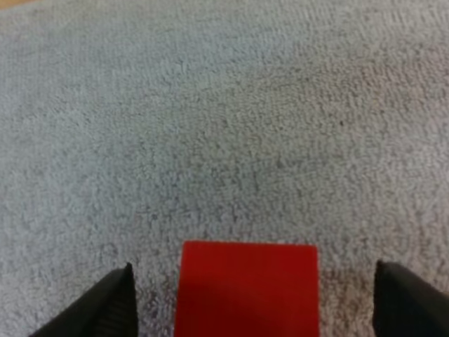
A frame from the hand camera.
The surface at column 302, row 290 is 3.6 cm above the floor.
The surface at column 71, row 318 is 8.3 cm above the floor.
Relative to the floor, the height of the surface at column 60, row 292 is 0.0 cm.
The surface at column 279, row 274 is 3.6 cm above the floor.
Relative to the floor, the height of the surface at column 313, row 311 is 3.6 cm.
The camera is 16.1 cm above the floor.
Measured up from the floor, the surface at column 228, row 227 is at 0.0 cm.
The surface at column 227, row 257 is 3.6 cm above the floor.
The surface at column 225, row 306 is 3.6 cm above the floor.
